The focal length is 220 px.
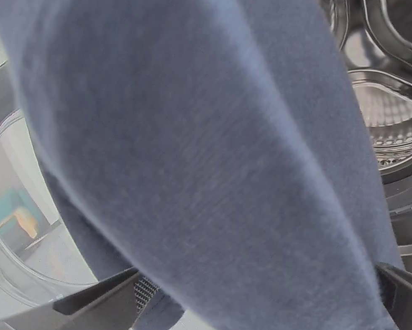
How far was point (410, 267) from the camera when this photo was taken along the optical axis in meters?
0.177

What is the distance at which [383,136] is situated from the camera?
1.214ft

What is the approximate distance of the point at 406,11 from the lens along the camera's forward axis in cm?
22.1

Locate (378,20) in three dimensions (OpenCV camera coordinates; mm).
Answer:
(293, -263, 258)

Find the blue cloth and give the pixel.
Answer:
(191, 127)

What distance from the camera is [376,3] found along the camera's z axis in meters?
0.244

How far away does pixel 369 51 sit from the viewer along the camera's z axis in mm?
305

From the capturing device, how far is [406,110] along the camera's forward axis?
310 mm

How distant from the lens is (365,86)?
1.162ft

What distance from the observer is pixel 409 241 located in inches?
6.75
